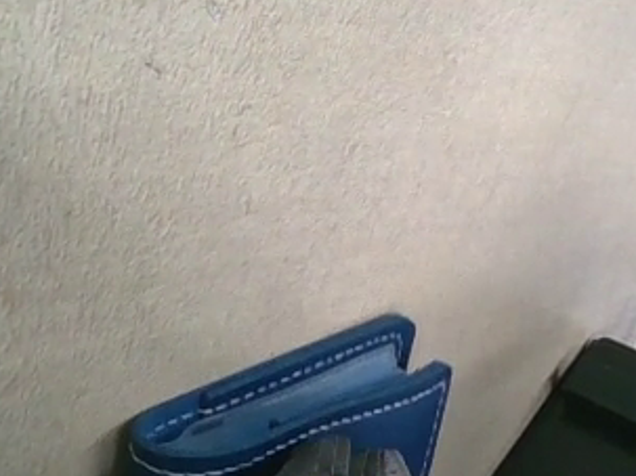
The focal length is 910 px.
Can you tell how far pixel (368, 368) is from the camera?
Answer: about 0.171 m
Need to know the nearer one: pixel (22, 172) or pixel (601, 309).
Answer: pixel (22, 172)
Tell me the distance from the viewpoint to pixel (616, 206).
Answer: about 0.271 m
Estimate the distance from the camera to pixel (450, 5).
Answer: about 0.160 m
How far does the camera sit from pixel (439, 409)?
Answer: about 0.176 m
is the camera less than 0.2 m away from pixel (225, 68)
Answer yes or no.
Answer: yes
